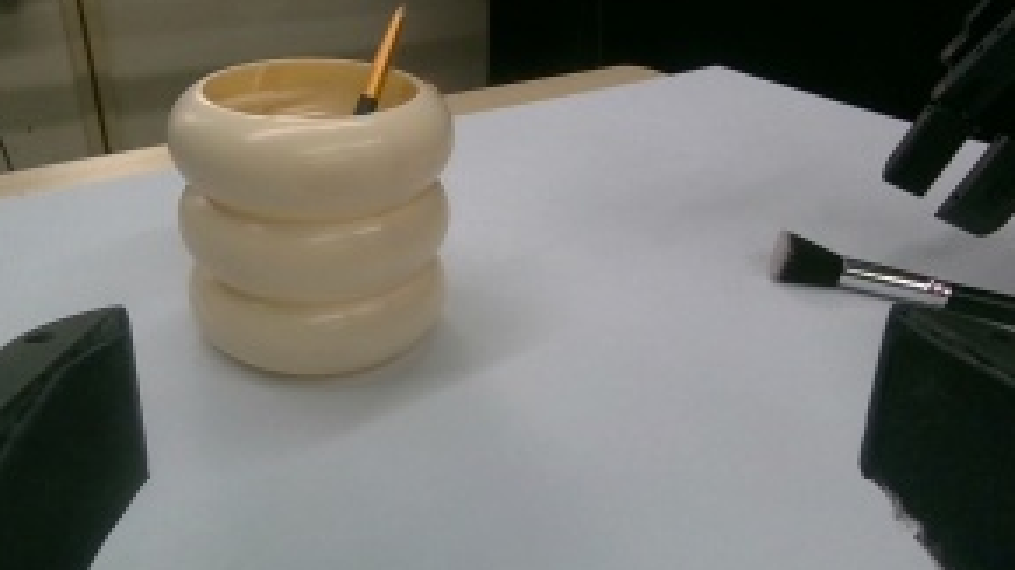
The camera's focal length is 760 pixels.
Sorting the image centre and the cream ribbed holder seen at (313, 215) by x descending, which comes first, the object or the centre?
=> the centre
Which side of the cream ribbed holder seen at (313, 215) would you tap to send it toward the middle of the picture, left or right?
=> left
